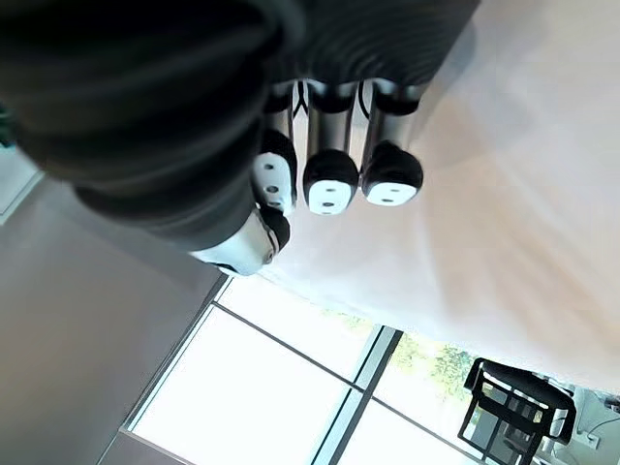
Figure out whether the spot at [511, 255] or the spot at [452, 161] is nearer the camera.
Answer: The spot at [452, 161].
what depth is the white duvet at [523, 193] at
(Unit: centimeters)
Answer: 14.6cm.
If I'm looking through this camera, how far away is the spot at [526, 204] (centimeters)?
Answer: 15.0cm.
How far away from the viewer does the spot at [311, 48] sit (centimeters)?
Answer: 6.2cm.
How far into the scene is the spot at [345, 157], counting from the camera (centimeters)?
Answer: 10.7cm.
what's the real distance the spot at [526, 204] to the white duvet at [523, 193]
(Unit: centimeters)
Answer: 0.8cm.
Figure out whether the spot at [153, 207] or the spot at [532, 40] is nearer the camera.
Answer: The spot at [153, 207].
